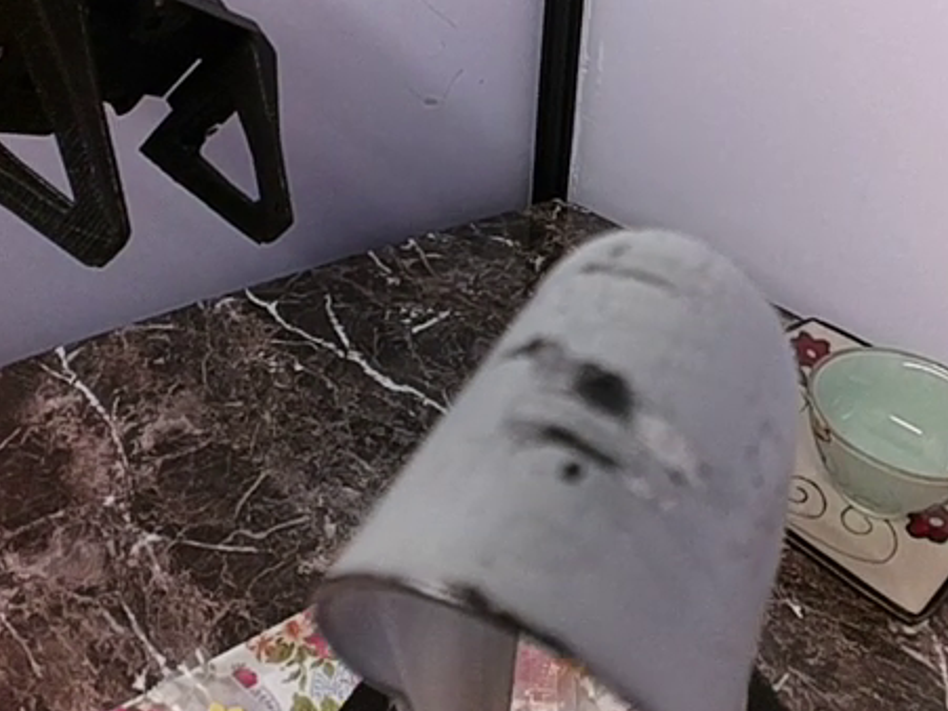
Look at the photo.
[INFO] lateral gap to the floral tray near (904, 564) (inches; count right as positive): 7.2
[INFO] fingertips to the floral tray near (904, 564) along approach axis (inches): 7.1
